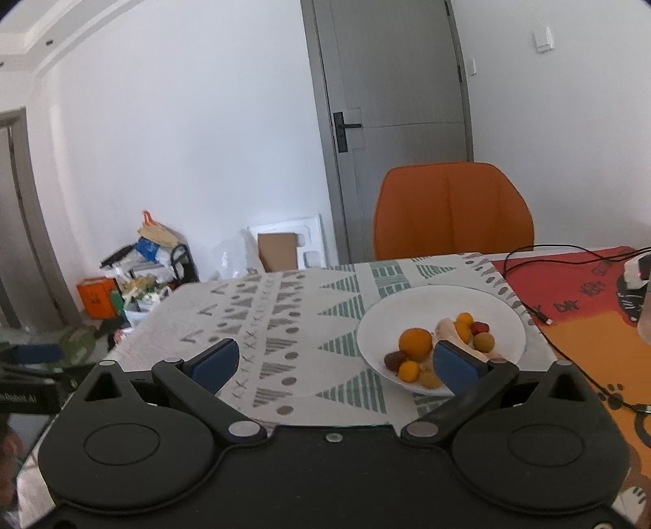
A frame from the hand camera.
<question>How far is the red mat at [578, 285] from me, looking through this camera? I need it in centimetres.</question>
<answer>Estimated at 42.4 cm.</answer>
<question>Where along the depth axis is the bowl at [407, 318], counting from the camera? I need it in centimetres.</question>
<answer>It's roughly 40.3 cm from the lens.</answer>
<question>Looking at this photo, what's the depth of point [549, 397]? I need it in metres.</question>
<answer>I'd estimate 0.061 m.</answer>
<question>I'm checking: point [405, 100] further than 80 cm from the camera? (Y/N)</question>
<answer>Y</answer>
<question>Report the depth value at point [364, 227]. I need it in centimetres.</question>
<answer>Maybe 181.0 cm.</answer>
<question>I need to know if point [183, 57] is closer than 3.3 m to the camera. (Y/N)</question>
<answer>Y</answer>
